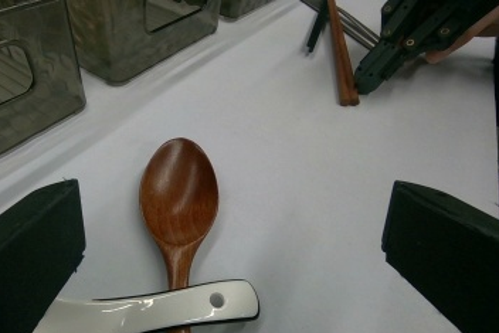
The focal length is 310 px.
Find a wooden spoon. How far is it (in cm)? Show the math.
Position in the image: (179, 187)
Endpoints: (146, 224), (217, 200)
Size in the image = √((217 - 146)² + (224 - 200)²) = 75 px
Real size ≈ 3.9 cm
Depth = focal length × real size / size in the image = 310 × 3.9 / 75 = 16.1 cm
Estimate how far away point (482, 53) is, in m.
0.37
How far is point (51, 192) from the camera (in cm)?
7.8
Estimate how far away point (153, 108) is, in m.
0.23
